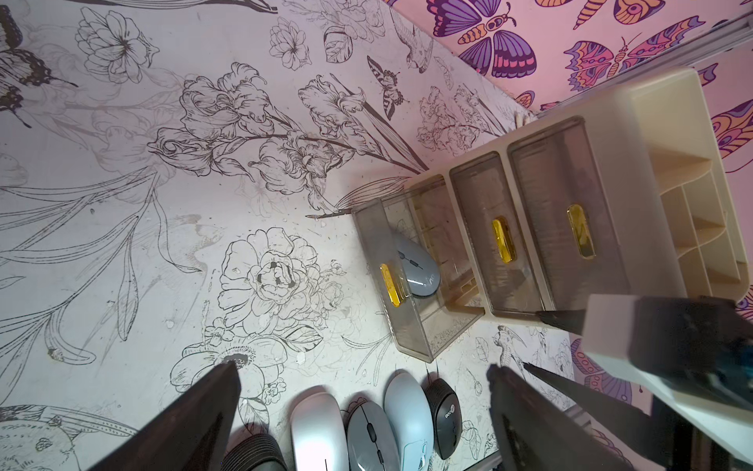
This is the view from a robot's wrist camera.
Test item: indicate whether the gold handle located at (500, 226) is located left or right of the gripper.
Right

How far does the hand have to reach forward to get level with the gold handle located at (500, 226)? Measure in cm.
Roughly 19.3 cm

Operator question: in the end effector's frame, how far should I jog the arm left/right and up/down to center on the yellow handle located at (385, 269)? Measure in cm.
Right: 2.6 cm, then down: 9.4 cm

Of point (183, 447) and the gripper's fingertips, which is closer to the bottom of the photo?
Point (183, 447)

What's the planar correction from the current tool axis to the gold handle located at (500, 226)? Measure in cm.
Right: 14.7 cm, then down: 3.6 cm

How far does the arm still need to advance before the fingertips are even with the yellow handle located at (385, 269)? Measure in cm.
Roughly 20.3 cm

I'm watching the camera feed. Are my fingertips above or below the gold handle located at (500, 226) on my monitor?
Below

